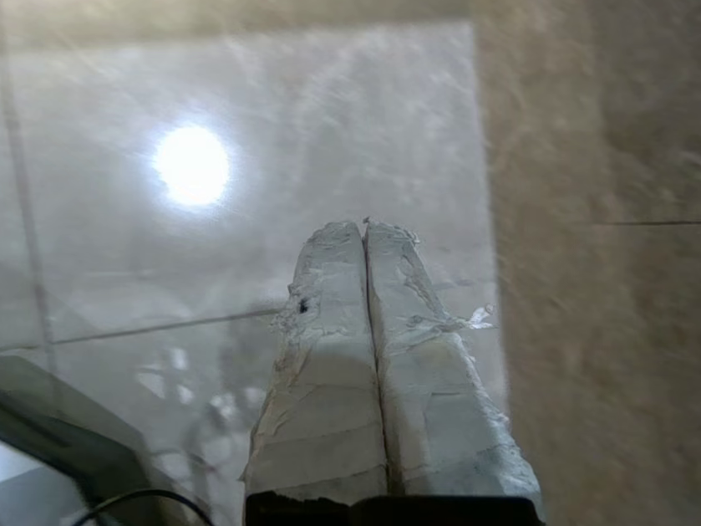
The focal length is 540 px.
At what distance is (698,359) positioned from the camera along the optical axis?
437 millimetres

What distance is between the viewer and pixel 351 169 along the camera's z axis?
667 mm

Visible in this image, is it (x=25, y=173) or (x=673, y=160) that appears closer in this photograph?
(x=673, y=160)

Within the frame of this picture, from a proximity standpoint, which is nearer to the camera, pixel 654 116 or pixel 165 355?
pixel 654 116

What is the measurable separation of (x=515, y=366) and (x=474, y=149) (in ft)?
0.94

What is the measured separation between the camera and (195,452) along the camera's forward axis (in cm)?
64.6

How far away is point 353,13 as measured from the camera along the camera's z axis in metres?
0.66

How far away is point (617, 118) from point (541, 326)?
0.26m

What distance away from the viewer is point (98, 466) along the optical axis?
44.4cm

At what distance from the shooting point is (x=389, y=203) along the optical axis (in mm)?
679

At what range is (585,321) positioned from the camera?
0.57m

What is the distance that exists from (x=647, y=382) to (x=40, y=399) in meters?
0.64

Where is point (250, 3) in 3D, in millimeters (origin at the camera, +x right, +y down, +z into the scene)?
(-121, -309, 632)

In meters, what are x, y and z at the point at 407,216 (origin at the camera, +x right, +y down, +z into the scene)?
(0.070, -0.060, 0.687)

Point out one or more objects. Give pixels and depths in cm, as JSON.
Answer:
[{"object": "pale floor tiles", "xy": [112, 220], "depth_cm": 60.5}]

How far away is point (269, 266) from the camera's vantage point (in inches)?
25.56

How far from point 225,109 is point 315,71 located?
12.0 cm
